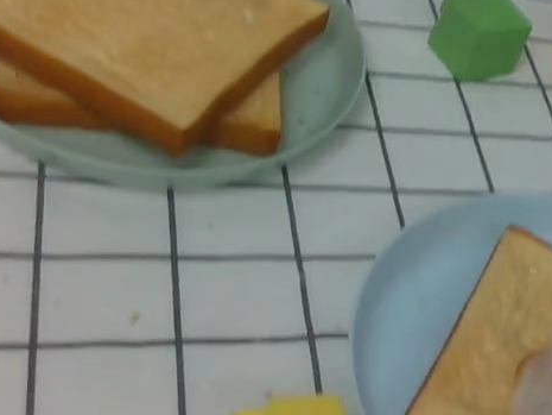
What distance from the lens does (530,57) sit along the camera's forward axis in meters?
0.58

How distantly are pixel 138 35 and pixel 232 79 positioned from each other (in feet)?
0.15

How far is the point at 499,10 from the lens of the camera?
0.55m

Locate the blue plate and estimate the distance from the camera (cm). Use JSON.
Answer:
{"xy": [414, 294], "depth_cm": 44.4}

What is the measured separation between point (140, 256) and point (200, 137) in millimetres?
65

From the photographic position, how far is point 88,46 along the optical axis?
1.537 feet

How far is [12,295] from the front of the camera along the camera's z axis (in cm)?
41.3

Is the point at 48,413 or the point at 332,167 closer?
the point at 48,413

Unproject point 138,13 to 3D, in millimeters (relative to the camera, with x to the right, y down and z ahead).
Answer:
(-60, -86, 491)

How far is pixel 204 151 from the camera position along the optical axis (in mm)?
481

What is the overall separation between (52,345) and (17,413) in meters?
0.03

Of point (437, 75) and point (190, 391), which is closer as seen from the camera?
point (190, 391)

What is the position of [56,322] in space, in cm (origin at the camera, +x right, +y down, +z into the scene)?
(-7.7, 4.1, 40.8)

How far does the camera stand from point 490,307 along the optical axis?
0.42m

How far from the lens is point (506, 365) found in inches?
16.05

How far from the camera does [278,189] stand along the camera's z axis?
1.561 ft

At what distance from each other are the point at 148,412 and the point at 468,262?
15.3cm
